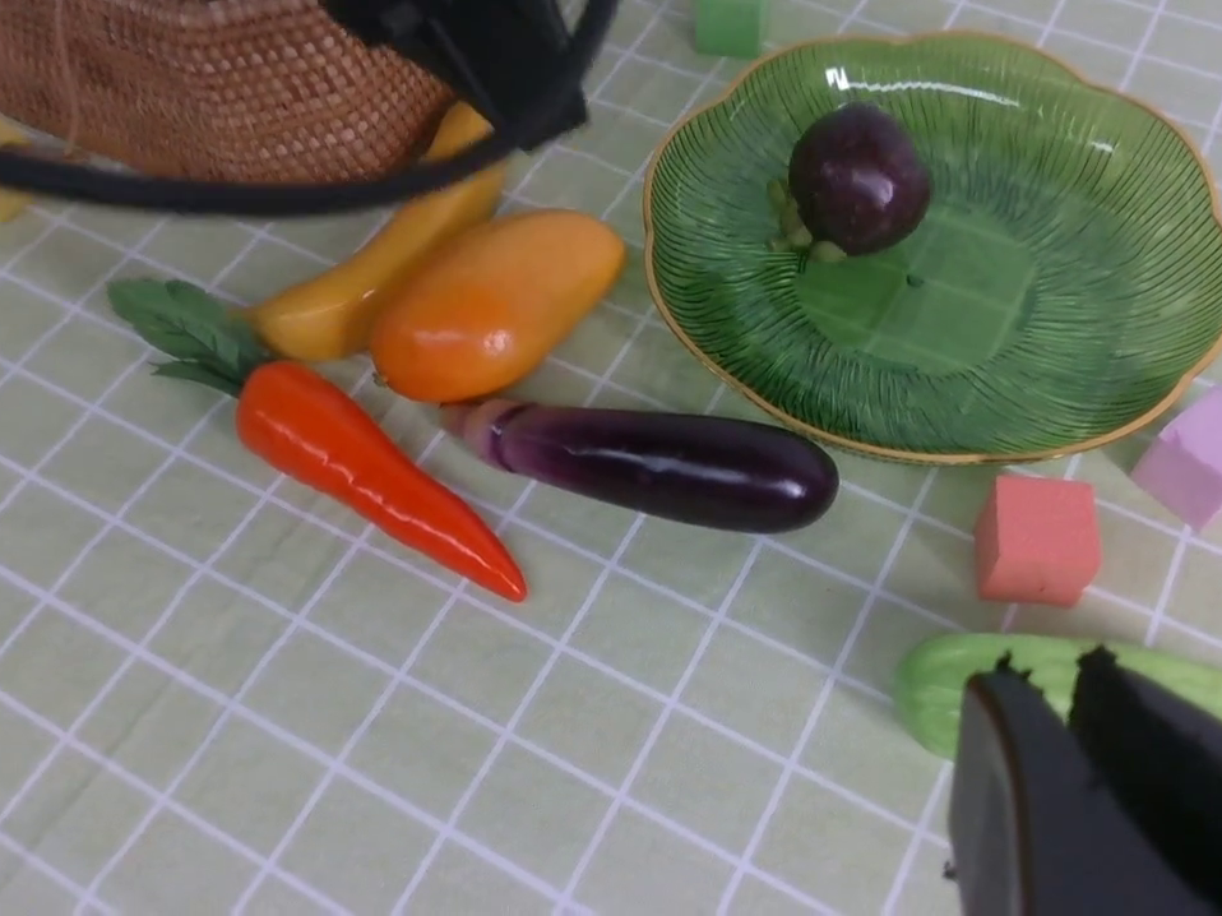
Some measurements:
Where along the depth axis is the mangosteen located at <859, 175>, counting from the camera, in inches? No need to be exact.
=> About 19 in from the camera.
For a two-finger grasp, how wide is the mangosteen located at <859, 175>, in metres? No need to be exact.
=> Roughly 0.05 m.
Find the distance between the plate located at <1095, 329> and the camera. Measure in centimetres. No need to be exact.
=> Its depth is about 51 cm.
